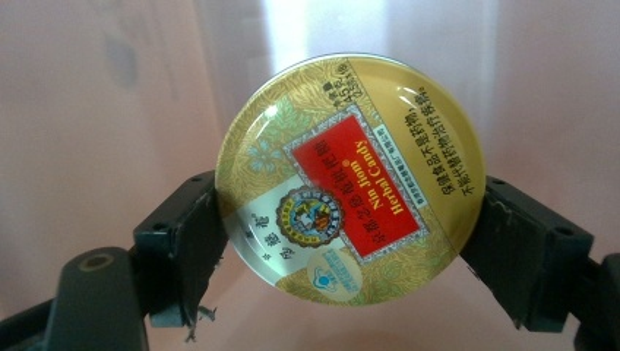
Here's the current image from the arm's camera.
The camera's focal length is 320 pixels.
The straight-line distance between the spot at pixel column 335, row 192 and the round gold tin located at column 353, row 179 is 0.2 inches.
The depth of the round gold tin located at column 353, row 179 is 3.1 inches.
The camera depth at the spot at pixel column 430, row 113 is 2.9 inches.
The spot at pixel column 189, row 152 sits deeper in the scene than the spot at pixel column 492, row 218, by 4.0 inches.
Going straight from the spot at pixel column 430, row 113 to the spot at pixel column 189, row 152 covers 5.8 inches.
The spot at pixel column 335, row 192 lies at roughly 3.2 inches from the camera.
The camera sees the spot at pixel column 603, row 18 at a depth of 5.7 inches.
The distance between the camera and the spot at pixel column 496, row 133 comes out to 6.5 inches.
